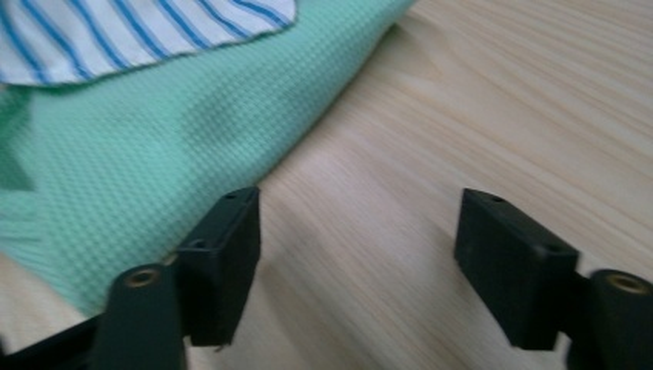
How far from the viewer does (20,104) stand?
13.7cm

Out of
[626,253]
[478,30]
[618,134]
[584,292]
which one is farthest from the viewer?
[478,30]

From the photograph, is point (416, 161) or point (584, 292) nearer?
point (584, 292)

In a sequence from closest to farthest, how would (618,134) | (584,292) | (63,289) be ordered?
(584,292) < (63,289) < (618,134)

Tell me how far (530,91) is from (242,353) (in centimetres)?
14.7

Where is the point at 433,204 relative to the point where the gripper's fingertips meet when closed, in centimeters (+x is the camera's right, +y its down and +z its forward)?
(2.9, 0.0, 0.5)

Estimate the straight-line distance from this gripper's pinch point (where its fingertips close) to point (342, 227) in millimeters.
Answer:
9

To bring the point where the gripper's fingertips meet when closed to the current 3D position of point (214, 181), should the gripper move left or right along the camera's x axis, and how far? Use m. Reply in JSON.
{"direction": "left", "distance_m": 0.040}

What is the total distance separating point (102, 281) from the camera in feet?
0.268

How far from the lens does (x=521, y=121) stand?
132 mm

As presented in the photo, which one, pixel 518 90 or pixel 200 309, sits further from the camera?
pixel 518 90

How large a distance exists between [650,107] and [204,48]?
0.176m

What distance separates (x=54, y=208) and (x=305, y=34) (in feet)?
0.331

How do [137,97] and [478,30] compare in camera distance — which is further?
[478,30]

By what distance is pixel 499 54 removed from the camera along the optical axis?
0.494 feet

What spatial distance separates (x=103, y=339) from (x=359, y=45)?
0.408ft

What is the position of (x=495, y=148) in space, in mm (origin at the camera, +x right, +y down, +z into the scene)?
(64, -14, 127)

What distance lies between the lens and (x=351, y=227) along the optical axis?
4.52 inches

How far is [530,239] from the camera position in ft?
0.214

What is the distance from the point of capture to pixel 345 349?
0.318 feet

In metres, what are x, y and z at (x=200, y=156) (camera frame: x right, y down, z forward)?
(-0.035, -0.008, 0.094)

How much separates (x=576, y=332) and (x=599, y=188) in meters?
0.080

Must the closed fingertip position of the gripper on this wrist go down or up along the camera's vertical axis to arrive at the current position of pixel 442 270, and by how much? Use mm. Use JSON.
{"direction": "down", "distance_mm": 21}

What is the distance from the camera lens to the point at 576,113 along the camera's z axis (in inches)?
5.23

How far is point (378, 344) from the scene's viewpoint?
0.097 meters

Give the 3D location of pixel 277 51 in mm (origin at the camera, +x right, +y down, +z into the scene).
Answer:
(-18, -51, 127)

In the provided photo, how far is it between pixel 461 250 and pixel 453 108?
63mm
